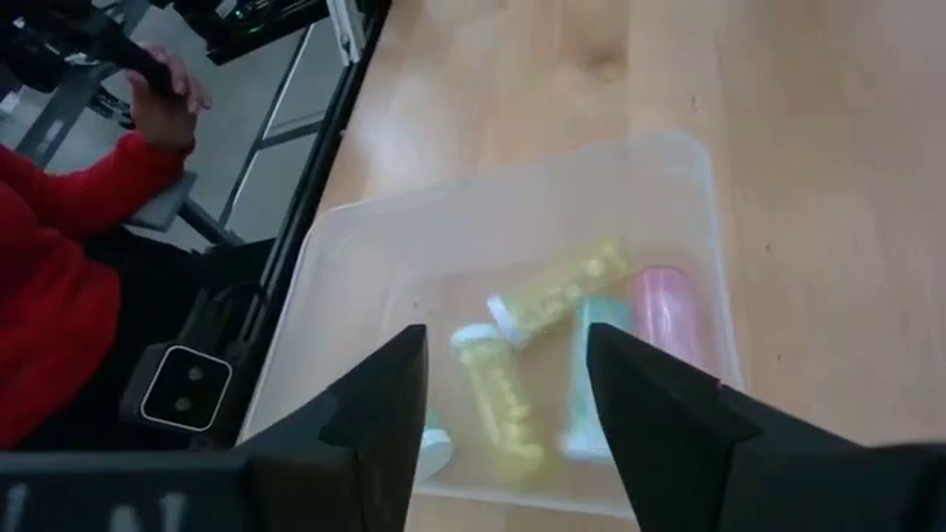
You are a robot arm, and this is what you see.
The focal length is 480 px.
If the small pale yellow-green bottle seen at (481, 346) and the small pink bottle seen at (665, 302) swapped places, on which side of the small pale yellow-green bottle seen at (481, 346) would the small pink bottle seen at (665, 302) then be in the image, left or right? left
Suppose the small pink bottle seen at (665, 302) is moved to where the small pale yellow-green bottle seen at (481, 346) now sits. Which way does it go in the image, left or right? left
